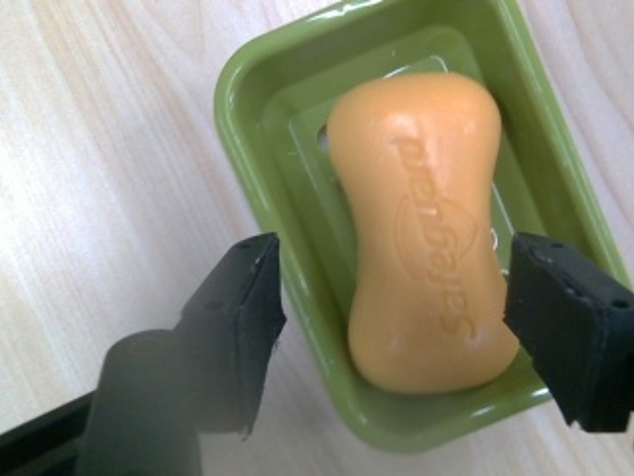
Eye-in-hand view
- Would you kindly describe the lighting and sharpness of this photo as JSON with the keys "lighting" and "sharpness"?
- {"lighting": "bright, with a pale glare on the left side", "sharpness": "slightly soft"}
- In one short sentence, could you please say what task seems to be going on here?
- The gripper seems to be either about to pick up a bar of soap from a dish or to have just placed it there.
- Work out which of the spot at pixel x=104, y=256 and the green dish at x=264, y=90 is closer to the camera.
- The green dish at x=264, y=90.
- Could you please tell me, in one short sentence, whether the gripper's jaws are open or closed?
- The gripper's jaws are open.
